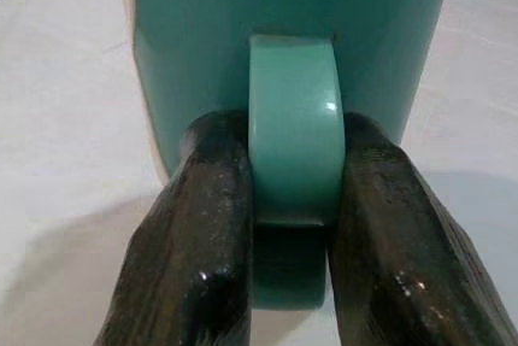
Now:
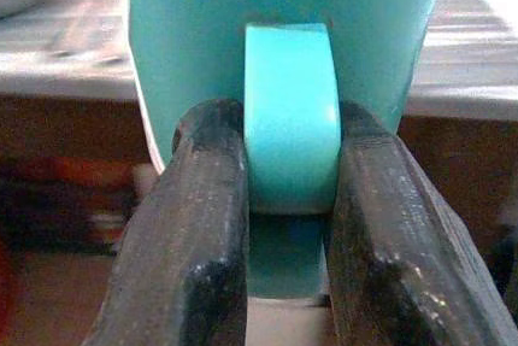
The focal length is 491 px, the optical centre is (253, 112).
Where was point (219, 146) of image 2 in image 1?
on the gripper
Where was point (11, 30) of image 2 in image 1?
out of view
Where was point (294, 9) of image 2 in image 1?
moved
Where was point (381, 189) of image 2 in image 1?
on the gripper
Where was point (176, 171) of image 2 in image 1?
on the gripper
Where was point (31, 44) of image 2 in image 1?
out of view
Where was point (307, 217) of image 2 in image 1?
on the gripper
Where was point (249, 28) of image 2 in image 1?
moved
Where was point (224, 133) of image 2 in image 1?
on the gripper
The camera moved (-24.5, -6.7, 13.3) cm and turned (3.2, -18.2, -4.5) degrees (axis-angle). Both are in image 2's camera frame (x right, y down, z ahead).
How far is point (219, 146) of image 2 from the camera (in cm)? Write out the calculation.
Match in image 1: it moves with the camera, so can't triangulate
Depth by eye ≈ 7.5 cm
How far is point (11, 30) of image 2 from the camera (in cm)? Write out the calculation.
Match in image 1: out of view, so can't triangulate
Depth by eye ≈ 39.4 cm
